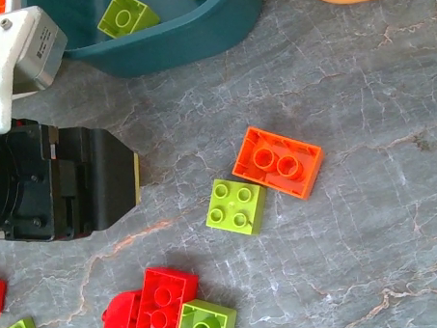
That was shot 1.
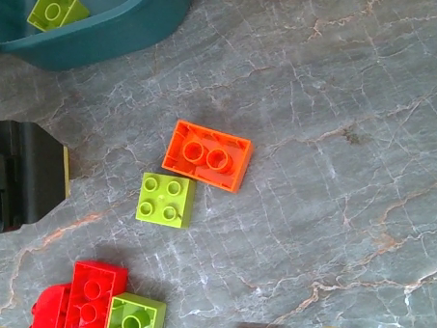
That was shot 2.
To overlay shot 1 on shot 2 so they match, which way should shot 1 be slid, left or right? Left.
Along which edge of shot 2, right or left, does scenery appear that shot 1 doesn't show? Right.
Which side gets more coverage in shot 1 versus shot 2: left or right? Left.
